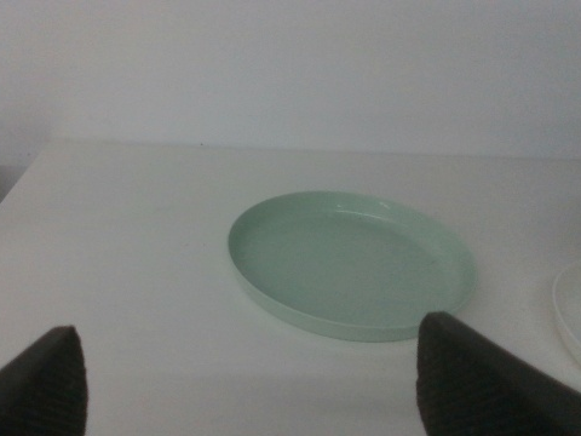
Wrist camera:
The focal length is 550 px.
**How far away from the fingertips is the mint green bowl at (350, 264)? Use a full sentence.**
The mint green bowl at (350, 264) is located 31.7 cm from the end effector's fingertips.

